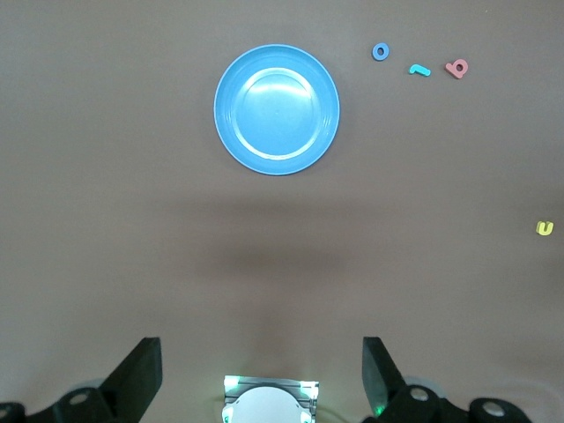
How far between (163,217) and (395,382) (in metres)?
0.559

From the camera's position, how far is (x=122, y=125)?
0.567 m

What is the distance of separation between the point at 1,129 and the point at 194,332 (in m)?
0.492

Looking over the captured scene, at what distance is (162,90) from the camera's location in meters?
0.551

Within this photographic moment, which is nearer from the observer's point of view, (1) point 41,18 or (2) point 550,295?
(1) point 41,18

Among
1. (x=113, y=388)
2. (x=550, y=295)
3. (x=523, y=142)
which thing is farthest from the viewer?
(x=550, y=295)

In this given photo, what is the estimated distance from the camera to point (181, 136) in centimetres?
57.1

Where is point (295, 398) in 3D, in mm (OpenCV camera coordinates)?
(23, 388, 719)

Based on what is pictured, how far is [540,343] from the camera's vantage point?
67.4 centimetres

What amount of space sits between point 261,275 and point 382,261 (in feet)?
0.738

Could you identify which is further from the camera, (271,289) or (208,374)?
(208,374)

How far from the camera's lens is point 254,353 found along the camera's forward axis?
68.7 cm

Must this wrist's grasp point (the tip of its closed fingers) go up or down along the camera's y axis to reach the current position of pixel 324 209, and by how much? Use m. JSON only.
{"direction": "up", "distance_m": 0.073}

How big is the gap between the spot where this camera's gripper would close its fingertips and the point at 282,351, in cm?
56.1

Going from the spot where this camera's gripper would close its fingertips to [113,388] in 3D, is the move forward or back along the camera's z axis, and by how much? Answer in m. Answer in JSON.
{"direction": "back", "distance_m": 0.051}

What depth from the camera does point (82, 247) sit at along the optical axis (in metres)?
0.628

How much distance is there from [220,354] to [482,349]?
527mm

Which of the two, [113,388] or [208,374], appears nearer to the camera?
[113,388]

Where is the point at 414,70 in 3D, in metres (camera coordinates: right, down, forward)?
(0.205, -0.228, 0.535)

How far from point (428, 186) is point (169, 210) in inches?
17.97

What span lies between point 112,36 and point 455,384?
905mm

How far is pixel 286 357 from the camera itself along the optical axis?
0.689 meters

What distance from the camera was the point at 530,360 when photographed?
68.5 centimetres

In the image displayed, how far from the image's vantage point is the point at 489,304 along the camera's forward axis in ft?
2.137

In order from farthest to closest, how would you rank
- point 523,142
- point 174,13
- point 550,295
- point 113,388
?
1. point 550,295
2. point 523,142
3. point 174,13
4. point 113,388

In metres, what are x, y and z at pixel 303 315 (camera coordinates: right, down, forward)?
(0.036, 0.195, 0.662)

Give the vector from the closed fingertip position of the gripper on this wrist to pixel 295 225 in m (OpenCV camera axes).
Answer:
(0.030, -0.045, 0.447)
